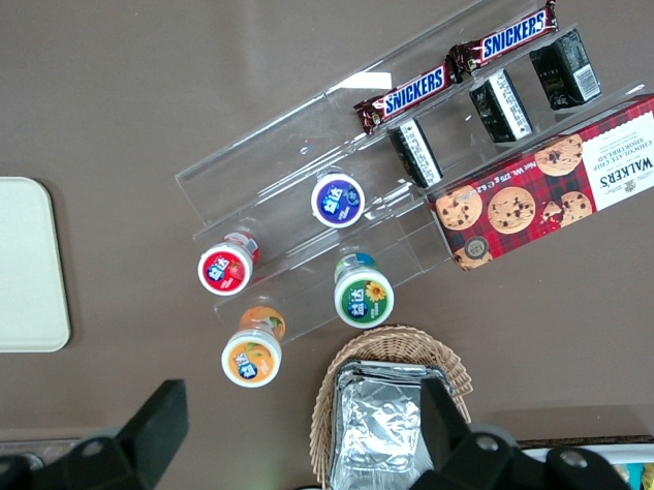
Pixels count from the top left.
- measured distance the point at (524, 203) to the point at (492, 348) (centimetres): 32.0
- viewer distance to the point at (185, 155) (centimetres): 55.9
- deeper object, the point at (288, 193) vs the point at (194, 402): point at (194, 402)
